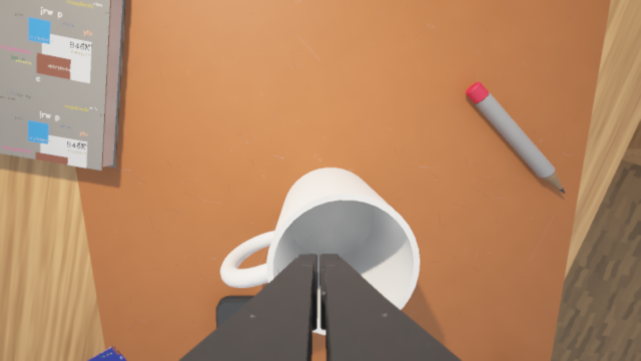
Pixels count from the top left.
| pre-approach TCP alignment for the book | left 17.4cm, then up 8.1cm |
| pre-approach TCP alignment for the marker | right 14.9cm, then up 4.4cm |
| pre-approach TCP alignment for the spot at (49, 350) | left 23.5cm, then down 14.1cm |
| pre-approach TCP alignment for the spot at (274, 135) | left 3.4cm, then up 4.3cm |
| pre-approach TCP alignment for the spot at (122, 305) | left 16.7cm, then down 9.9cm |
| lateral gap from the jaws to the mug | right 1.4cm |
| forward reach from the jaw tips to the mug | 12.0cm |
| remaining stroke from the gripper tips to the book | 10.6cm |
